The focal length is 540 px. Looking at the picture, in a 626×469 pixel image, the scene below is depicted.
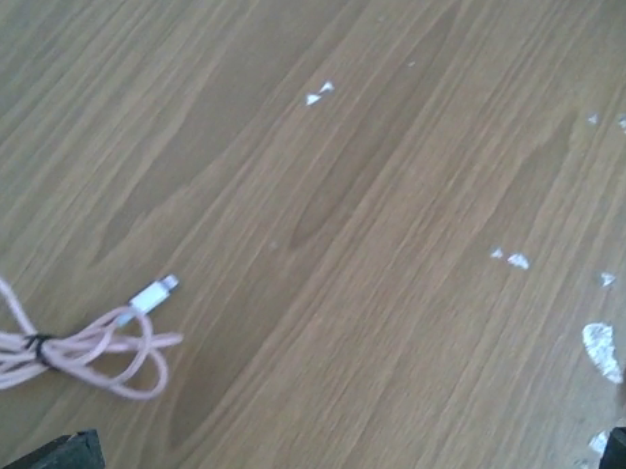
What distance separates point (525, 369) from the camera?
0.718 feet

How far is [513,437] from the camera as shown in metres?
0.210

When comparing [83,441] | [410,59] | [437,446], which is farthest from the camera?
[410,59]

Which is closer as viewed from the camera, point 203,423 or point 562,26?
point 203,423

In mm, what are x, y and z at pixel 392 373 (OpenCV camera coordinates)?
(34, 59, 221)

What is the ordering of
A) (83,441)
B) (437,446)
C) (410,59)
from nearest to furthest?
1. (83,441)
2. (437,446)
3. (410,59)

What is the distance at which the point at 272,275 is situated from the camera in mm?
236

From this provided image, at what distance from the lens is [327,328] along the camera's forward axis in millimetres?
228

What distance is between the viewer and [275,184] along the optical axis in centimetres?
25.0

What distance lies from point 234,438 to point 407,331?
0.085m

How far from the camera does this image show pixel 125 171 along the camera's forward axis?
25.5 cm

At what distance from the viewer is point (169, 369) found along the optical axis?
0.225 metres

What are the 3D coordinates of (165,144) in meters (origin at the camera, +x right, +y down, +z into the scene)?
(-0.069, -0.042, 0.259)

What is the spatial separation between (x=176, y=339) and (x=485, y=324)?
12.9 centimetres

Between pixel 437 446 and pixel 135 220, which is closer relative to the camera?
pixel 437 446

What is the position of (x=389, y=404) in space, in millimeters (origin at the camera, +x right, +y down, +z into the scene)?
(32, 71, 217)

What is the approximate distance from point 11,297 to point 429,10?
0.237m

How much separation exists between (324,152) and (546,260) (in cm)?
11.3

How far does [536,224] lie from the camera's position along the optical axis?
0.785 ft

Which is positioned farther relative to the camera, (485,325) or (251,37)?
(251,37)

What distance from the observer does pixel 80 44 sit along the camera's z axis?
10.96 inches

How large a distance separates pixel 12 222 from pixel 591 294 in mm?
262

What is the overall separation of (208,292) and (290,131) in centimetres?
8.6
